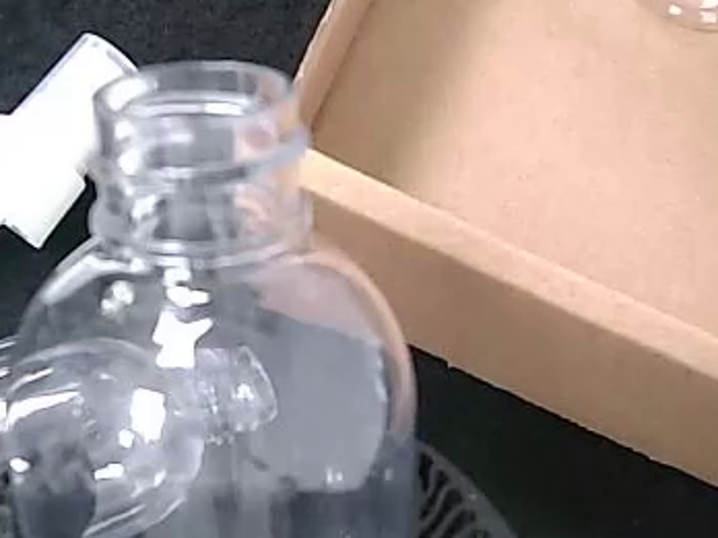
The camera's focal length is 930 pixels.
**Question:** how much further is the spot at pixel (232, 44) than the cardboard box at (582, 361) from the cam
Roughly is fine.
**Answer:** 2 inches.

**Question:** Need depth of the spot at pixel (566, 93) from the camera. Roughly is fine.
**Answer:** 9 inches.

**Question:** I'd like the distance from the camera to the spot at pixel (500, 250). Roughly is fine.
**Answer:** 6 inches.

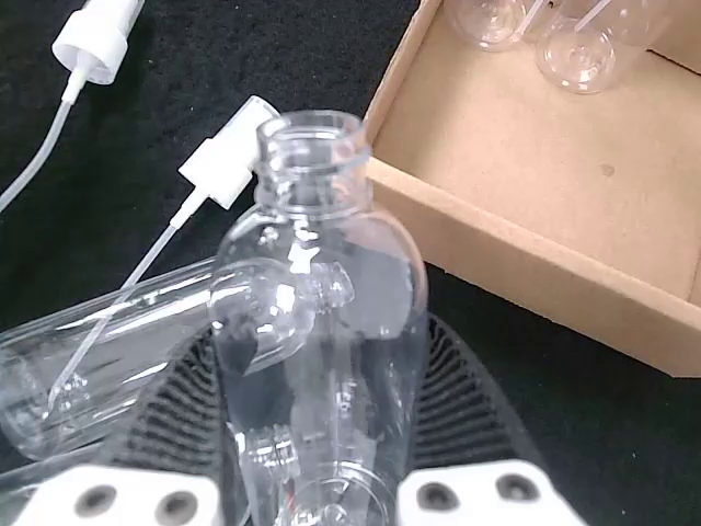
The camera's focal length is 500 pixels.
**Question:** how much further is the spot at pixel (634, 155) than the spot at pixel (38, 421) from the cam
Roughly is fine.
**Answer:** 2 inches.

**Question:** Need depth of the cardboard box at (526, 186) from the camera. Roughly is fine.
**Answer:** 8 inches.

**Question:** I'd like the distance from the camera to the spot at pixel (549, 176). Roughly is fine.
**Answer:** 8 inches.

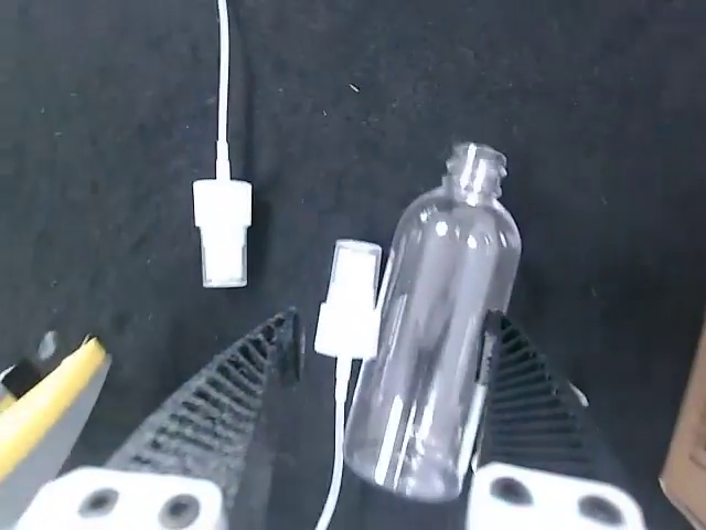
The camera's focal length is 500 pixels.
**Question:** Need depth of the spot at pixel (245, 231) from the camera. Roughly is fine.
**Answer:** 8 inches.

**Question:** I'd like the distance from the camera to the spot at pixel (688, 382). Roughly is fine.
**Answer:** 6 inches.

